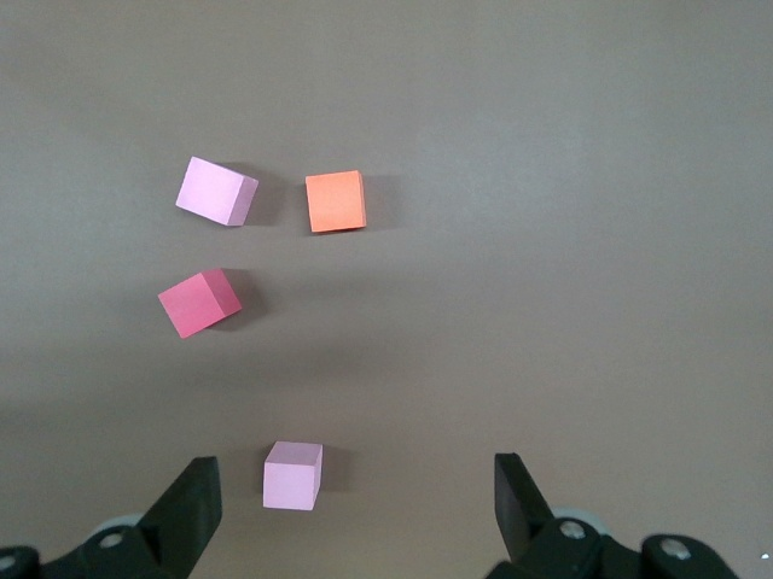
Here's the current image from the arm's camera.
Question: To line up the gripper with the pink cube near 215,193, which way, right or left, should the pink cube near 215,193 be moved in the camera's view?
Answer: Right.

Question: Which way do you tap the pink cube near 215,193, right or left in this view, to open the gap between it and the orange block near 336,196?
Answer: Left.

